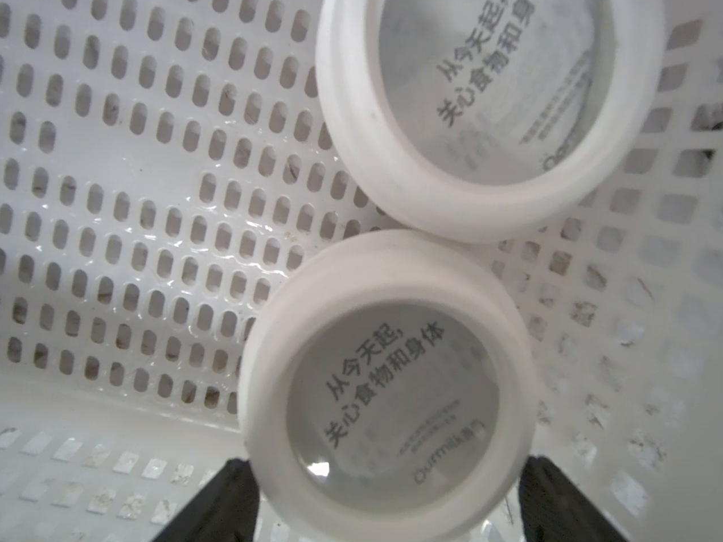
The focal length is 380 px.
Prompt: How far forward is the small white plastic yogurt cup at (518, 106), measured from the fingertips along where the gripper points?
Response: 1.7 cm

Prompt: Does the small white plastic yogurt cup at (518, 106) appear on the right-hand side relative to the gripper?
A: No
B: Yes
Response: B

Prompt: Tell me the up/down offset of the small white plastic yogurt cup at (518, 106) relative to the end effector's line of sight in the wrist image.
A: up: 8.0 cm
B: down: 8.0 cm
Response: A

